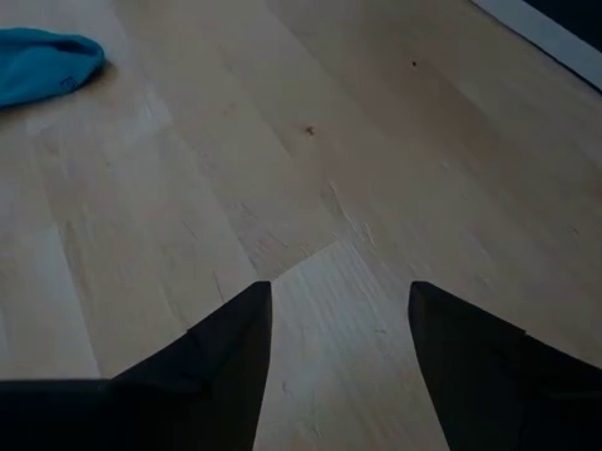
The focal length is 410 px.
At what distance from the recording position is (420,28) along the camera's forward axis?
0.235 m

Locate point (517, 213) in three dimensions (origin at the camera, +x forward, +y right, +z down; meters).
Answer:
(0.176, 0.094, -0.005)

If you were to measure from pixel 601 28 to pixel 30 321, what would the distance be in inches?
12.43

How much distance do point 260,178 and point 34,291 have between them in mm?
138

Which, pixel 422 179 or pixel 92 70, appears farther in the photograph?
pixel 92 70

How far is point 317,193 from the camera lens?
0.669 ft

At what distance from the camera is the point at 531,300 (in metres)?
0.160

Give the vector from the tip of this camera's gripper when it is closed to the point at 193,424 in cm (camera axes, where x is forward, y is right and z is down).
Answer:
(-5.7, -2.4, 0.7)

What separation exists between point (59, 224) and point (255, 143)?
12.4cm

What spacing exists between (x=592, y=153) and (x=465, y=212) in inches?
2.41

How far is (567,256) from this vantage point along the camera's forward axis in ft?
0.537

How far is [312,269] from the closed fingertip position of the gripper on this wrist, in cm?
7.8

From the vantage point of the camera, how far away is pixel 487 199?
0.182m

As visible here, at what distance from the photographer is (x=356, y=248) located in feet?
0.613

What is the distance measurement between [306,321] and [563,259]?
0.108 meters

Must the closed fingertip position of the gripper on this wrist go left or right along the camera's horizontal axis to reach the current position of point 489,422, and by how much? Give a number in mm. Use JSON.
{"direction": "right", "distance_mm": 22}

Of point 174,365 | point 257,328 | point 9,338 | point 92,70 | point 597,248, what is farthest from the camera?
point 92,70

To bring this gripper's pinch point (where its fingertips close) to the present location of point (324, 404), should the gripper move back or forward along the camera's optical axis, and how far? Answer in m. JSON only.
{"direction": "forward", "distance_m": 0.052}

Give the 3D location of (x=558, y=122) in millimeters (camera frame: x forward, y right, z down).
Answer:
(190, 120, -48)

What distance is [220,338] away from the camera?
0.233 feet

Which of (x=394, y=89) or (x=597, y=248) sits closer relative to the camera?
(x=597, y=248)

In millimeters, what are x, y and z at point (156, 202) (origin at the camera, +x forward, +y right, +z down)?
(226, -80, -13)

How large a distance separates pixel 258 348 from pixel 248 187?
13.8 centimetres

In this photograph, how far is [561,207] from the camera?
173 millimetres

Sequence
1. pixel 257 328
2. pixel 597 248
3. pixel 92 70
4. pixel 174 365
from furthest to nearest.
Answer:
pixel 92 70
pixel 597 248
pixel 257 328
pixel 174 365

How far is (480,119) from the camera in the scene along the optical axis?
200 millimetres
